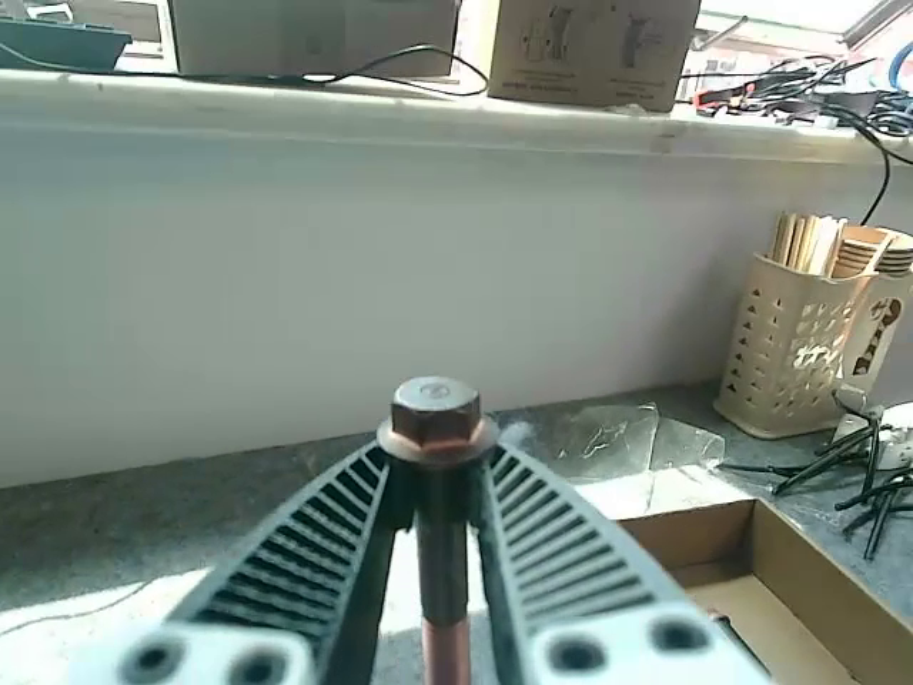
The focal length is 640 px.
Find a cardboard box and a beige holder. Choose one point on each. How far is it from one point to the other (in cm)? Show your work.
Cardboard box: at (597, 53), depth ≈ 53.0 cm
Beige holder: at (813, 334), depth ≈ 56.9 cm
Difference across the image ≈ 30.5 cm
Depth difference = 56.9 - 53.0 = 3.9 cm
Total distance = √(difference across the image² + depth difference²) = √(30.5² + 3.9²) = 30.7 cm
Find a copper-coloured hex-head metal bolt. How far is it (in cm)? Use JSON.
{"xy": [438, 428], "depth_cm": 10.9}
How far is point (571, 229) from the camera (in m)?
0.549
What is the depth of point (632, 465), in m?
0.517
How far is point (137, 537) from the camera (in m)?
0.418
